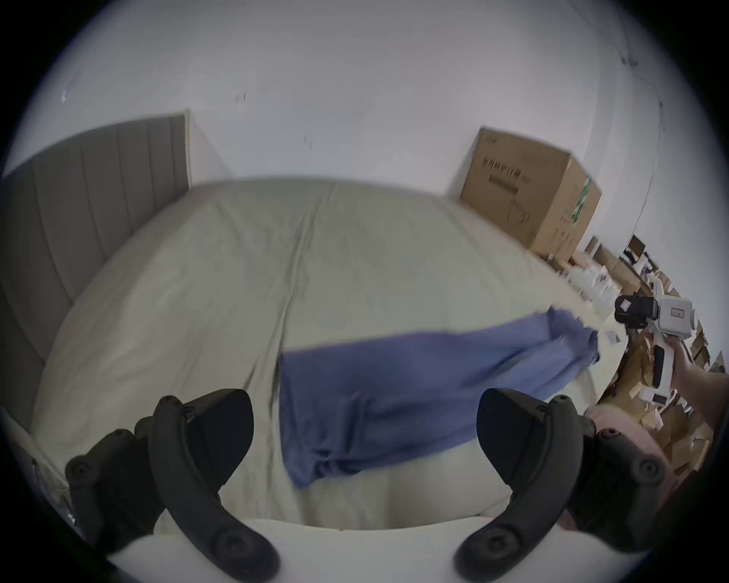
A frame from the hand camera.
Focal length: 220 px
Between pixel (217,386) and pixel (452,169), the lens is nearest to pixel (217,386).
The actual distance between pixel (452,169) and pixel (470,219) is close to 42.9 centimeters.
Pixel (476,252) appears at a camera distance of 57.7 centimeters.
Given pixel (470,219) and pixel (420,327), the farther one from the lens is pixel (470,219).
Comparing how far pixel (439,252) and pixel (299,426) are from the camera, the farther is pixel (439,252).
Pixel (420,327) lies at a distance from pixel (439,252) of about 27.0 centimeters.
